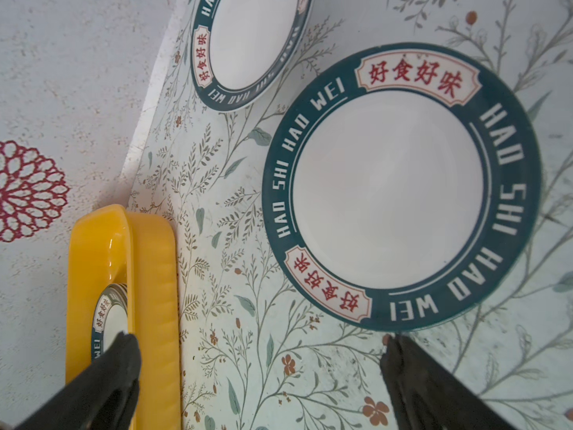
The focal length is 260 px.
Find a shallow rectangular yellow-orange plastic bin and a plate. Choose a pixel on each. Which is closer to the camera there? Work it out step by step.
Shallow rectangular yellow-orange plastic bin: pixel (130, 264), depth ≈ 29.0 cm
Plate: pixel (401, 182), depth ≈ 18.4 cm
Comparison: 18.4 < 29.0
Answer: plate
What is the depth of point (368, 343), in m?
0.193
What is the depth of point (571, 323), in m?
0.130
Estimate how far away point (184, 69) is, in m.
0.378
